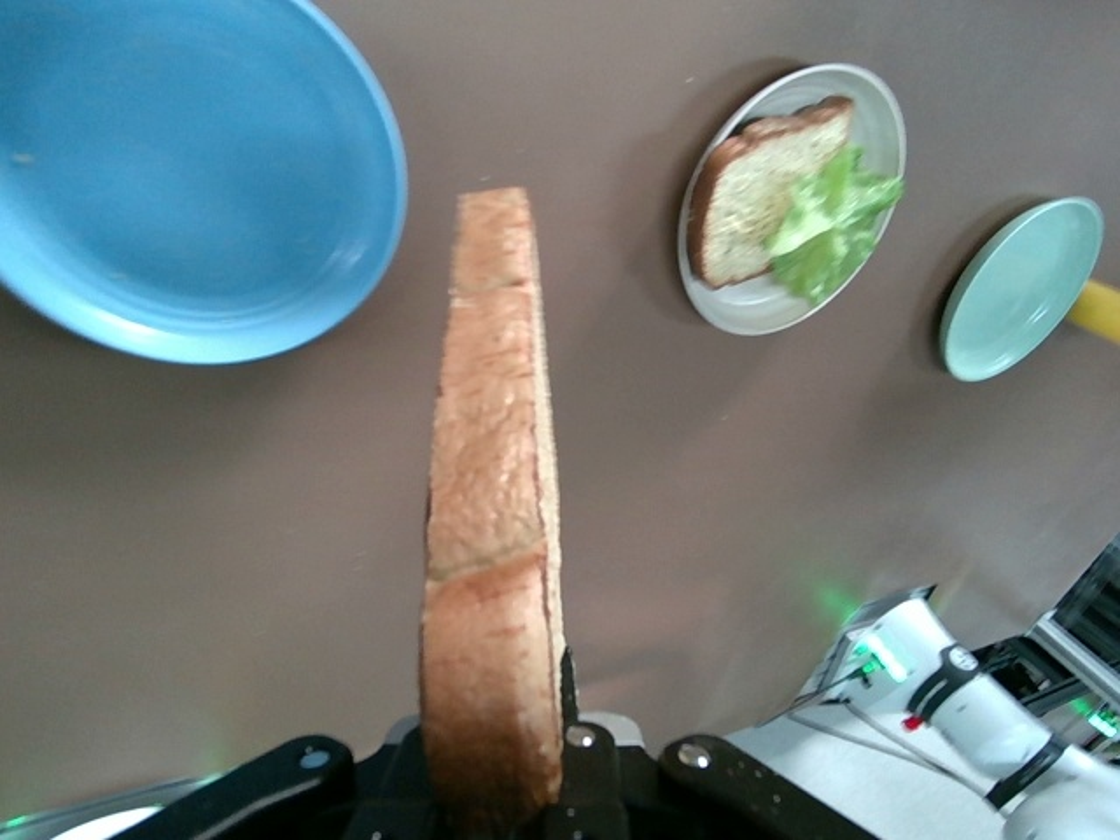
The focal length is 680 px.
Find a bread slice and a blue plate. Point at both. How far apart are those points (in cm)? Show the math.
Bread slice: at (741, 193), depth ≈ 44.7 cm
Blue plate: at (203, 188), depth ≈ 34.5 cm
Difference in the image plane ≈ 30.3 cm
Depth difference = 44.7 - 34.5 = 10.2 cm
Total distance = √(difference in the image plane² + depth difference²) = √(30.3² + 10.2²) = 32.0 cm
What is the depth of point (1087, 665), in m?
1.46
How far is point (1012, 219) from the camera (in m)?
0.65
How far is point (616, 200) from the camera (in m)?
0.46
